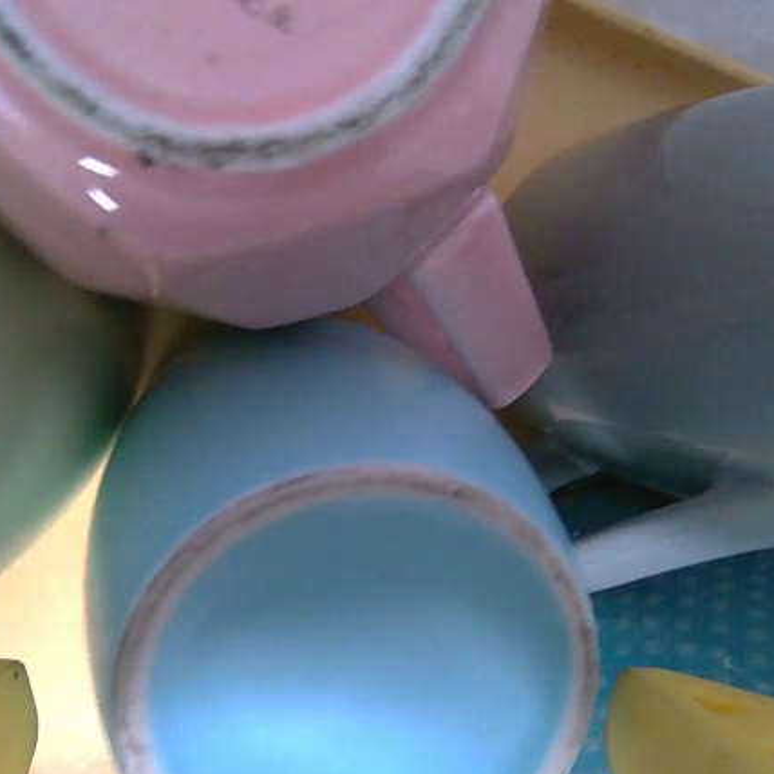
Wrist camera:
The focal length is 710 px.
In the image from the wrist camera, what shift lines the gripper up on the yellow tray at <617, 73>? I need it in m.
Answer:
0.071 right, 0.077 up
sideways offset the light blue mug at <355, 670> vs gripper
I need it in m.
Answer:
0.004 right
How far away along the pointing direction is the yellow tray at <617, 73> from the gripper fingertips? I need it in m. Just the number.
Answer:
0.122
